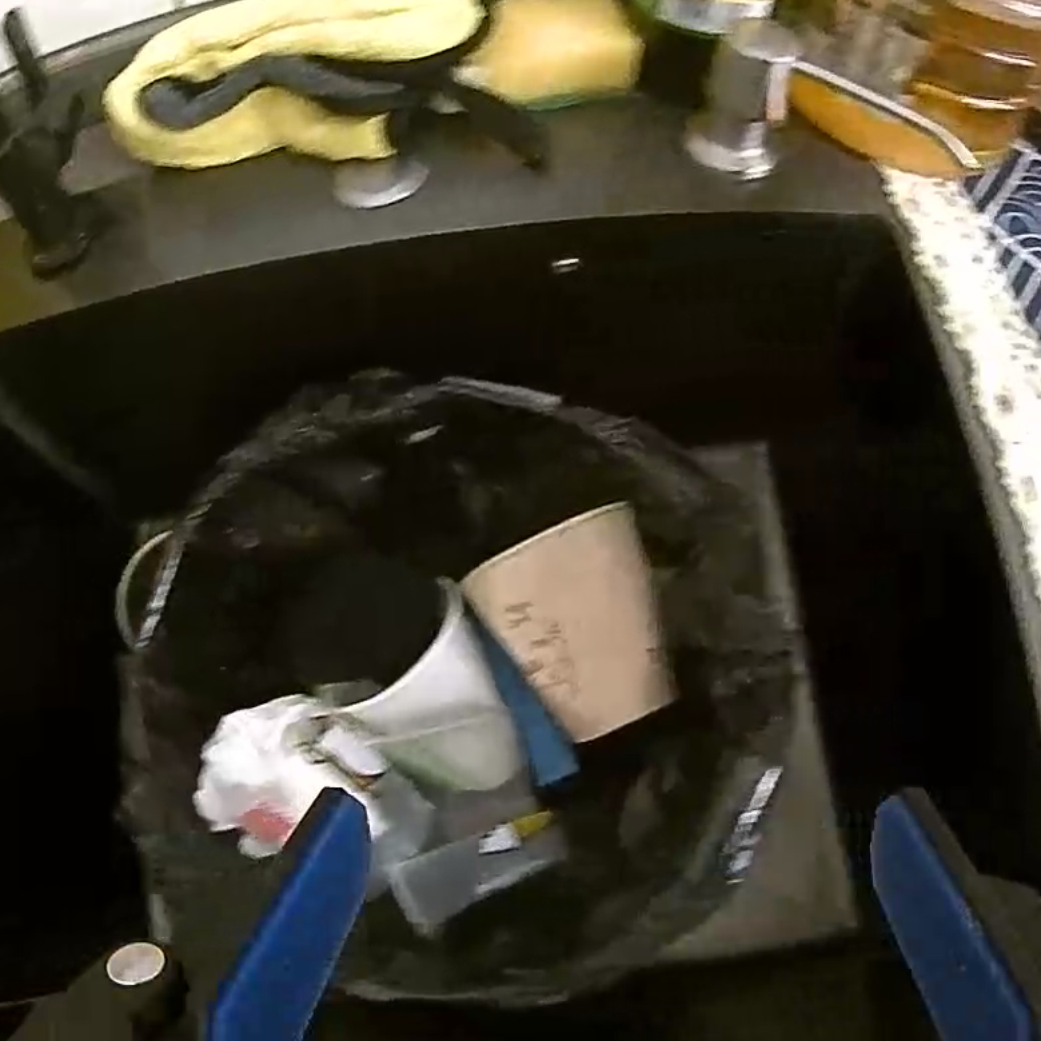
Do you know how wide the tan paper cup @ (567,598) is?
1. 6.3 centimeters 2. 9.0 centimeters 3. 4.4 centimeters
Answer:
1
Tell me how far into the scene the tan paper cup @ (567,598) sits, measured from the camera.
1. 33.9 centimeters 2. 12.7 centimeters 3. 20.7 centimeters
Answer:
1
